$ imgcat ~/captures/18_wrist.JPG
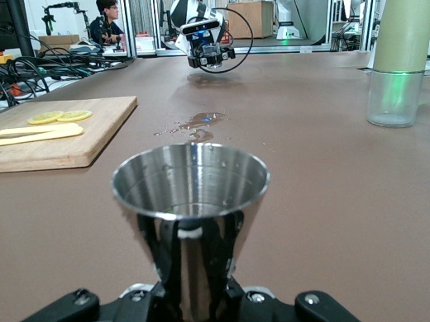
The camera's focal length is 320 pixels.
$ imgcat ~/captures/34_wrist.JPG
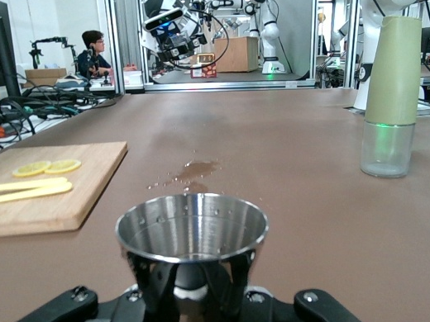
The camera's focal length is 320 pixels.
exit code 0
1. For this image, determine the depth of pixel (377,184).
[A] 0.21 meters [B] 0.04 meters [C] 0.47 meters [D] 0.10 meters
C
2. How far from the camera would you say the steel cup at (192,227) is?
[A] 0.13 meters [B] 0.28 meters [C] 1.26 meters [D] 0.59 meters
A
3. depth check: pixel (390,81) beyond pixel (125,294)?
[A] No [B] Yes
B
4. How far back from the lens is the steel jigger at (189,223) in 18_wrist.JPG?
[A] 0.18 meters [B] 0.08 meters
B
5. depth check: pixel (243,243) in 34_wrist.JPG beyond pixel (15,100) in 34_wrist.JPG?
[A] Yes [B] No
B
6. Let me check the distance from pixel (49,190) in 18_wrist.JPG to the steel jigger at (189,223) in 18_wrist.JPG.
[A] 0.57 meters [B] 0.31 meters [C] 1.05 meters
B
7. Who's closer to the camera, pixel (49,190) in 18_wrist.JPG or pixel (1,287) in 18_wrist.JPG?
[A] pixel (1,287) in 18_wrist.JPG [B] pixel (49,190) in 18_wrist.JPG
A
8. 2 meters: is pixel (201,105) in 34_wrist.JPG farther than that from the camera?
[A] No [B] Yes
A
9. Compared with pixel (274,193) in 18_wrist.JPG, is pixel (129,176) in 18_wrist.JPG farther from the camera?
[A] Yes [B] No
B
